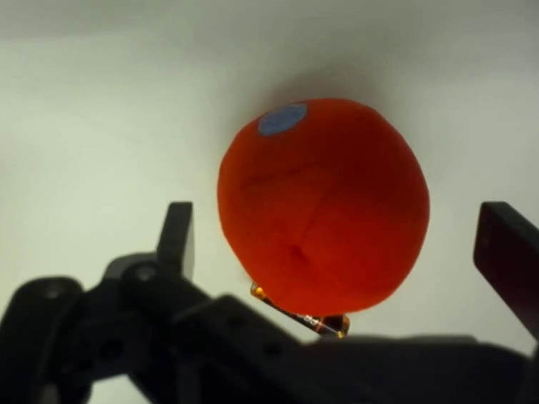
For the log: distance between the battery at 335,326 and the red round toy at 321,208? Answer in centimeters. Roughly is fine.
11 cm.
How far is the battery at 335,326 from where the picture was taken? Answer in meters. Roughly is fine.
0.25 m.
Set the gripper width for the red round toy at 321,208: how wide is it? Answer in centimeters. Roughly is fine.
7 cm.
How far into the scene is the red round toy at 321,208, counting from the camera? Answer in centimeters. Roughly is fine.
17 cm.
